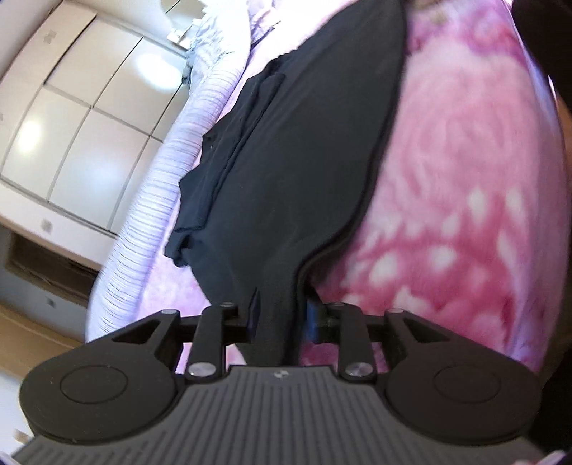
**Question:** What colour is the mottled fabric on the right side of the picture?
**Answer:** Pink with paler patches

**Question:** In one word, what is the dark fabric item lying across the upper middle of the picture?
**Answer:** Garment

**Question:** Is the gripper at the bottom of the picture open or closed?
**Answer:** The gripper is open, with a gap between its jaws.

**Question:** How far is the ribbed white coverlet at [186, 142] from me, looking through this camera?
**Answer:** Roughly 77.1 centimeters from the viewpoint.

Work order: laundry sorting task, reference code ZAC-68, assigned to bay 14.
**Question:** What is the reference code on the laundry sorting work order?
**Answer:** ZAC-68

